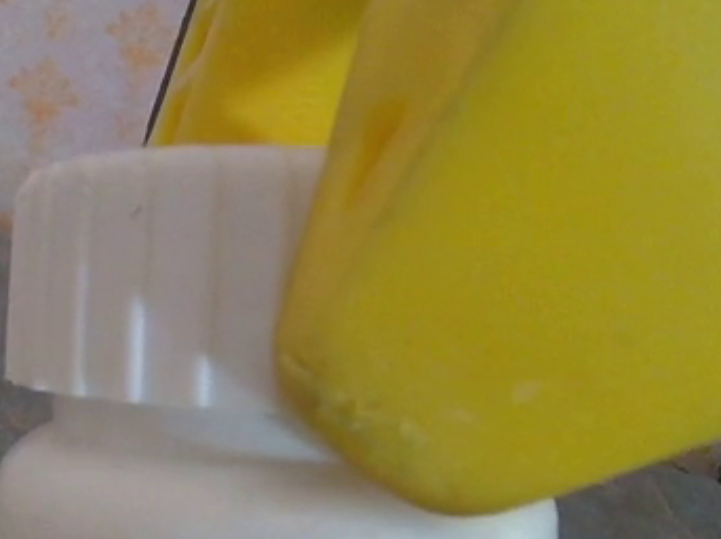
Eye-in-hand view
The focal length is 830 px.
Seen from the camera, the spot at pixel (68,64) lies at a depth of 0.63 meters.
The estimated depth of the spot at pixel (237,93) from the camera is 0.09 meters.
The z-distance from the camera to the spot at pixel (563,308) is 0.04 meters.
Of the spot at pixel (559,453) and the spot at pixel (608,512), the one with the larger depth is the spot at pixel (608,512).
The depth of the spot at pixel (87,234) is 0.05 meters.
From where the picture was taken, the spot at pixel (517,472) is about 0.05 meters away.
